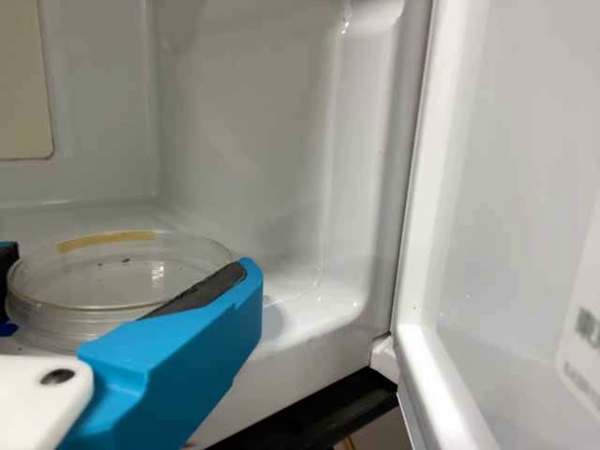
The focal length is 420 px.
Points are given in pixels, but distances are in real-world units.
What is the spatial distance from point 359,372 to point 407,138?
4.33 inches

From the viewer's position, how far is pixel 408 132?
161mm

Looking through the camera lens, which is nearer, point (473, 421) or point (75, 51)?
point (473, 421)

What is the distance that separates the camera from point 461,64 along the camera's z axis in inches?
5.43

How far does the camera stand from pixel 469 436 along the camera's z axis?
11.8cm

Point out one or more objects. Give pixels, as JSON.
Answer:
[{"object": "round transparent plastic petri dish", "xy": [112, 283]}]

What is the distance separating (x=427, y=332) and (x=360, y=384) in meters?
0.05

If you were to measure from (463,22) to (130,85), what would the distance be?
282mm

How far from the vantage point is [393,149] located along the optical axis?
164 millimetres

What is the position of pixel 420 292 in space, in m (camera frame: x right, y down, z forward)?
(0.046, 0.026, 0.160)

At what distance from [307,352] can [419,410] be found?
5.2 centimetres

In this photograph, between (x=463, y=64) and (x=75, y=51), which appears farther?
(x=75, y=51)

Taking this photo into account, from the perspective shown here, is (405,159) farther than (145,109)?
No

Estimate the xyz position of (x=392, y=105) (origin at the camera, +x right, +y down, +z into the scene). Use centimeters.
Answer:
(3.5, -4.4, 15.9)

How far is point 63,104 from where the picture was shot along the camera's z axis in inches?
12.56

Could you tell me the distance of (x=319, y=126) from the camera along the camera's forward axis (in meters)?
0.20

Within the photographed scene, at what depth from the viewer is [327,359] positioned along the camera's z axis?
182 millimetres

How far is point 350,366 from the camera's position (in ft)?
0.63
